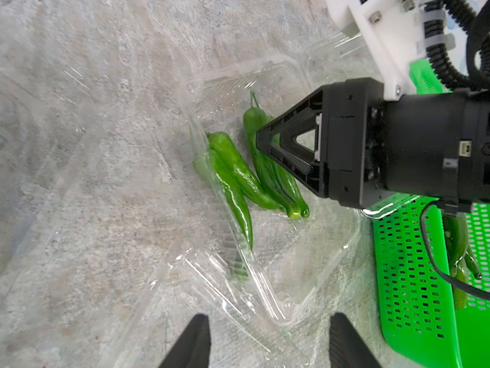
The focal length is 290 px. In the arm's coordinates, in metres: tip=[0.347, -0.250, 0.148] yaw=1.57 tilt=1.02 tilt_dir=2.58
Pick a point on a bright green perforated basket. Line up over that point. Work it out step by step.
Bright green perforated basket: at (420, 254)
Where the gripper would land: (138, 295)
Gap right in the image ~ 0.271 m
Gap up in the image ~ 0.029 m
Image right, in the arm's axes = (cos(yaw), sin(yaw)) = (cos(1.57), sin(1.57)) = (0.001, 1.000)
Image up, in the arm's axes = (-sin(yaw), cos(yaw)) = (-1.000, 0.001)
Move = gap right * image right + gap up * image up = 0.271 * (0.001, 1.000) + 0.029 * (-1.000, 0.001) = (-0.029, 0.271) m
Goal = tip + move = (0.347, -0.250) + (-0.029, 0.271) = (0.318, 0.021) m
Length of the move = sqrt((-0.029)**2 + 0.271**2) = 0.273 m
Lined up before the move (within 0.02 m)? 0.273 >= 0.02, so no
